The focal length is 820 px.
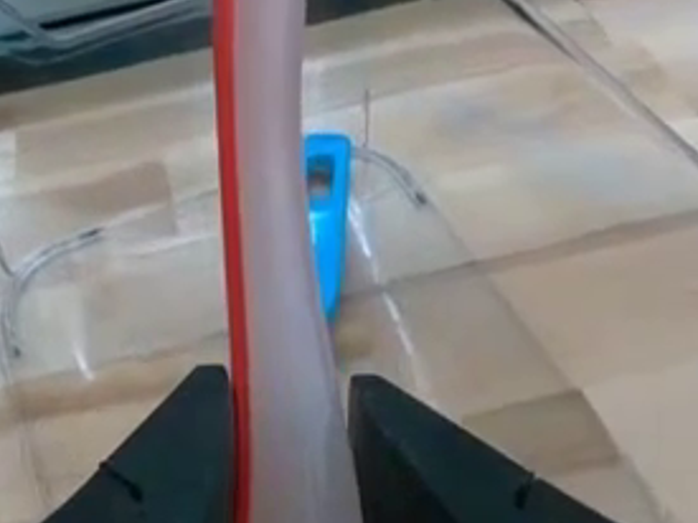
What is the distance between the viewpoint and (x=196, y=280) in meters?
0.233

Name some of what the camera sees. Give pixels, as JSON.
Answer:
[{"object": "blue brush", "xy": [326, 217]}, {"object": "pink brush", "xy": [270, 181]}]

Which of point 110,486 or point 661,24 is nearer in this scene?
point 110,486

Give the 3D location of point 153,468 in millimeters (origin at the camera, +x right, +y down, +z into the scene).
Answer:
(-18, 19, 74)

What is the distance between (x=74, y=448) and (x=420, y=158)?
0.463 feet

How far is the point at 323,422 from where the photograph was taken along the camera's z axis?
9.2 centimetres

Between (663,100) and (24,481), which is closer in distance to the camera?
(24,481)

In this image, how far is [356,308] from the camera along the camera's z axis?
0.232m

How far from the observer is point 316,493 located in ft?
0.295

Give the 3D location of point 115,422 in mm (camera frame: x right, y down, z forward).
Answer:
(-60, 41, 204)

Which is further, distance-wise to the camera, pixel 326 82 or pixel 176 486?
pixel 326 82

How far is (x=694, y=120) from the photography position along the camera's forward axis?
0.292 m

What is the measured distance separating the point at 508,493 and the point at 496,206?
7.56 inches

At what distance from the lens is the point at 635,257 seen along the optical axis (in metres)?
0.253

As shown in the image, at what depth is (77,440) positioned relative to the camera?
7.87 inches

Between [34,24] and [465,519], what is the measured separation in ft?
0.896

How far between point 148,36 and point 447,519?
0.847 ft

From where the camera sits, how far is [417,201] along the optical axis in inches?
10.20
